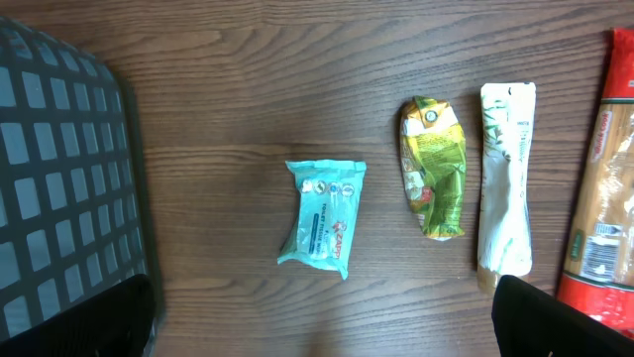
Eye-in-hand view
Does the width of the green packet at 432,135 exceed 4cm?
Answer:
yes
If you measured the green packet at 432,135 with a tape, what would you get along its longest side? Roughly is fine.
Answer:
~13cm
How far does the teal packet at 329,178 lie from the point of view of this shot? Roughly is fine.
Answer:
~34cm
